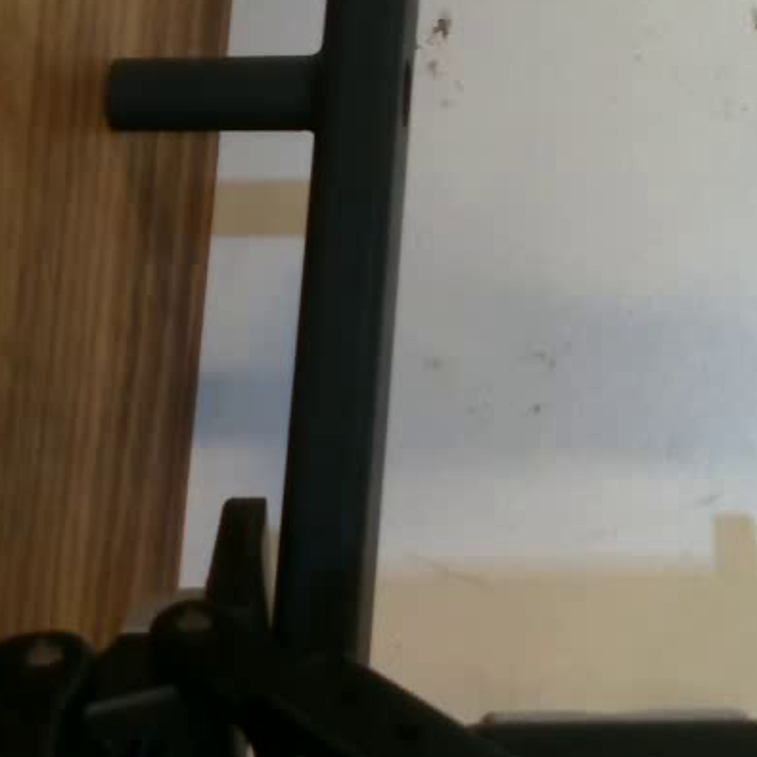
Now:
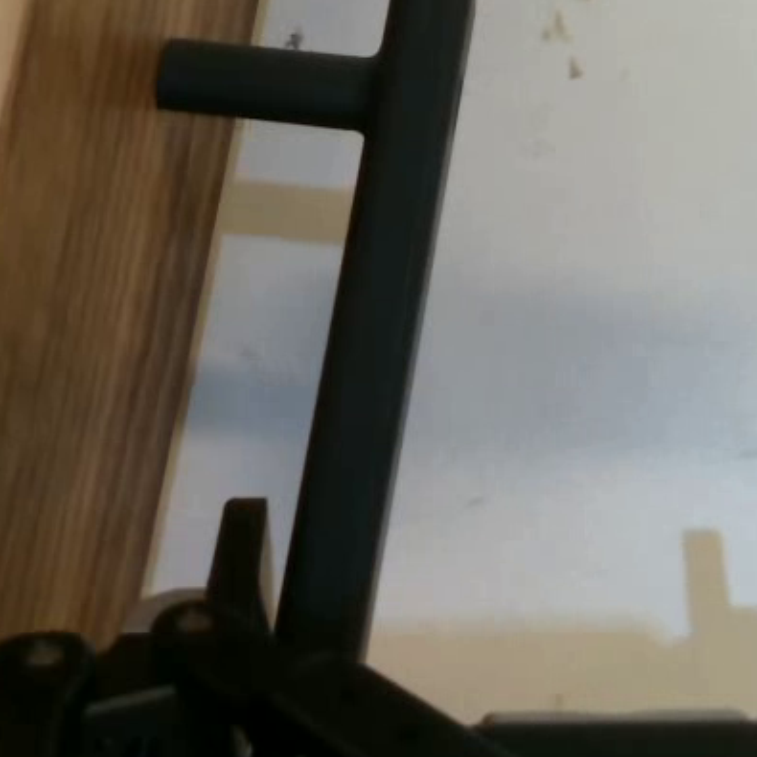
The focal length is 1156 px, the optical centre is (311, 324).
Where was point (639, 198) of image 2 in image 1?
out of view
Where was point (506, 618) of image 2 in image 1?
[755, 618]
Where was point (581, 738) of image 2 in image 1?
on the gripper
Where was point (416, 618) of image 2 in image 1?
[655, 625]
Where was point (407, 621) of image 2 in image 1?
[645, 630]
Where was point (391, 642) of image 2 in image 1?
[631, 653]
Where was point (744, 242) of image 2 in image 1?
out of view
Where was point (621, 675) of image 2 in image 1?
out of view
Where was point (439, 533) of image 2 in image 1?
[669, 534]
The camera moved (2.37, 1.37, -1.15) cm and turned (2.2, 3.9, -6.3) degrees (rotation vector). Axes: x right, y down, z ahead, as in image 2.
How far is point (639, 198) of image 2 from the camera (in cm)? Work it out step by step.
Match in image 1: out of view, so can't triangulate
Depth ≈ 26.2 cm
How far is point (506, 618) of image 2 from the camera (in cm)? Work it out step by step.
Match in image 1: (755, 618)
Lens distortion: small
Corrected for the turn = (755, 618) rotated by (-2.2, -3.9, 6.3) degrees = (635, 701)
Parallax in x = 635 - 506 = 129 px
Pixels from centre = 635 - 311 = 324 px
Depth = (focal length · move right - pixels from centre · move ahead) / parallax = (1156 · 2.37 - 324 · (-1.15)) / 129 = (2739.72 - (-372.6)) / 129 = 3112.32 / 129 = 24.1 cm
